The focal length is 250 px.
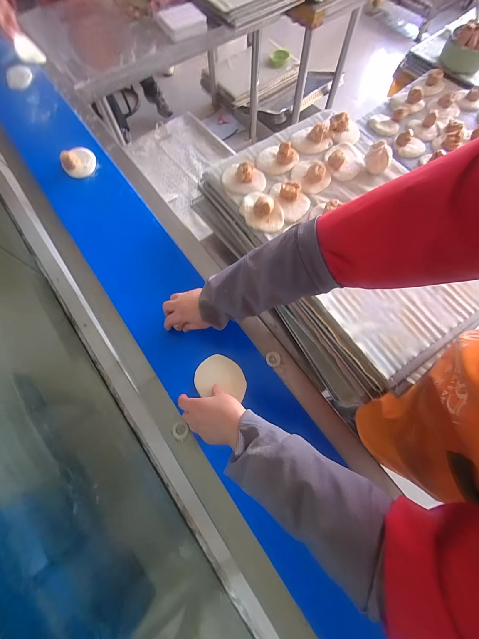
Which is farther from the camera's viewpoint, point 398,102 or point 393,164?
point 398,102

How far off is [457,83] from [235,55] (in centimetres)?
172.4

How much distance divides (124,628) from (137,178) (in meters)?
1.427

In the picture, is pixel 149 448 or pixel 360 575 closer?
pixel 360 575

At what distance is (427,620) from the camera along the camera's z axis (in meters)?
0.210

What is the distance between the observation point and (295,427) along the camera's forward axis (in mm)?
649

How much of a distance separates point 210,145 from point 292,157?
51.2cm

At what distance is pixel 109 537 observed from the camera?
1.012 m

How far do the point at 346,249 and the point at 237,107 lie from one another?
197.3 centimetres

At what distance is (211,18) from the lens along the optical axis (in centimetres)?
100.6

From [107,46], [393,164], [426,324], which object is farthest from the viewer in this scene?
[107,46]

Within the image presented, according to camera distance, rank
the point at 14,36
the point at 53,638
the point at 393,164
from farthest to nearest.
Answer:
the point at 14,36, the point at 53,638, the point at 393,164

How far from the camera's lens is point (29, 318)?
0.857 m

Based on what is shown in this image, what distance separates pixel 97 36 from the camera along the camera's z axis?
106.4cm

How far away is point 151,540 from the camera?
1087 mm

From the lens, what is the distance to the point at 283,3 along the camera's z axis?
1.007 meters

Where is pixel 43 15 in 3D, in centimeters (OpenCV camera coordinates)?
(-78.2, -121.1, 99.7)

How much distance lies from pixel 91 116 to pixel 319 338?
0.959m

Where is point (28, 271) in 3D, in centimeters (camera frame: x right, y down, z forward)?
(-79.5, -18.0, 94.5)

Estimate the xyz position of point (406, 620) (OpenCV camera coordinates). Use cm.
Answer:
(14.7, 26.4, 21.9)

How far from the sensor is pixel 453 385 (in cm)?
34.5

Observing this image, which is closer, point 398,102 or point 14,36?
point 398,102

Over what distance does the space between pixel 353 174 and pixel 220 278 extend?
43.1 cm
